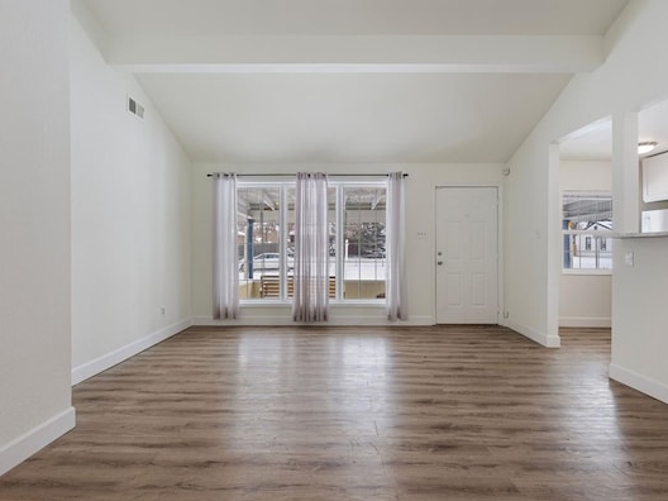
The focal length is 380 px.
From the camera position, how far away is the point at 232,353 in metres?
4.11

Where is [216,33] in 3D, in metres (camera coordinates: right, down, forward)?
(-1.04, -1.93, 3.41)

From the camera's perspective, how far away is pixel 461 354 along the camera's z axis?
4096mm

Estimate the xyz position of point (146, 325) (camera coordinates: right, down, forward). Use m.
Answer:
(-2.14, 0.86, 4.37)

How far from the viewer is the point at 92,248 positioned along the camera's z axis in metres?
3.41

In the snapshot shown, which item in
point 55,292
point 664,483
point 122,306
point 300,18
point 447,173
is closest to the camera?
point 664,483

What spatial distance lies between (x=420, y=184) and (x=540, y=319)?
97.0 inches

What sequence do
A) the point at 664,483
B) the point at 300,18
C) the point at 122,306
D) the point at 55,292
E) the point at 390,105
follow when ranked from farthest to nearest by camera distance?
the point at 390,105 > the point at 122,306 > the point at 300,18 > the point at 55,292 > the point at 664,483

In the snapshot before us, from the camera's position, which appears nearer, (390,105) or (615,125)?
(615,125)

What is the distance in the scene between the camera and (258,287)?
5.96 m

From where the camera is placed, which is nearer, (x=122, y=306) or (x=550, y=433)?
(x=550, y=433)

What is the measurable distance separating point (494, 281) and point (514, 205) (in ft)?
3.83

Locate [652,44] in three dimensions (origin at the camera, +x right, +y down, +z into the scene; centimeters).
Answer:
(243, -157, 290)

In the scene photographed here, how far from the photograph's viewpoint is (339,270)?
231 inches

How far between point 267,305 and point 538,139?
4308mm

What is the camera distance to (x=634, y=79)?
10.1 feet

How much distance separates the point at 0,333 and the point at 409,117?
4.35m

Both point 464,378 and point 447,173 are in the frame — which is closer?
point 464,378

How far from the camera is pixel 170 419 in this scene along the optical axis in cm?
248

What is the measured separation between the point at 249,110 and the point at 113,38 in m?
1.53

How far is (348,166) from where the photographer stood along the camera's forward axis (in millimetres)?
5705

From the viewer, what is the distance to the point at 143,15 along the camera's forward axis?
3.28 metres

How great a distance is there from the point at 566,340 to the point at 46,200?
5.40 metres
